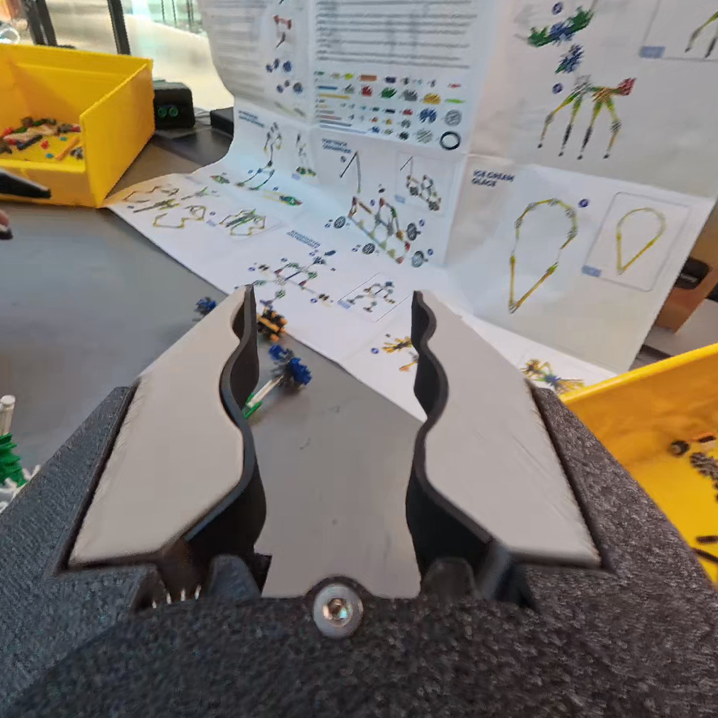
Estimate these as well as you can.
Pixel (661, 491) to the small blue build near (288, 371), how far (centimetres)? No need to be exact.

27

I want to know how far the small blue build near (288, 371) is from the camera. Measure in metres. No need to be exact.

0.31

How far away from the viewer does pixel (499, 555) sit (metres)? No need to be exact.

0.06

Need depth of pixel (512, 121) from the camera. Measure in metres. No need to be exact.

0.36

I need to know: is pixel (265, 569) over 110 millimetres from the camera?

Yes.

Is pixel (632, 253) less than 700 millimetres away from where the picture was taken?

Yes.

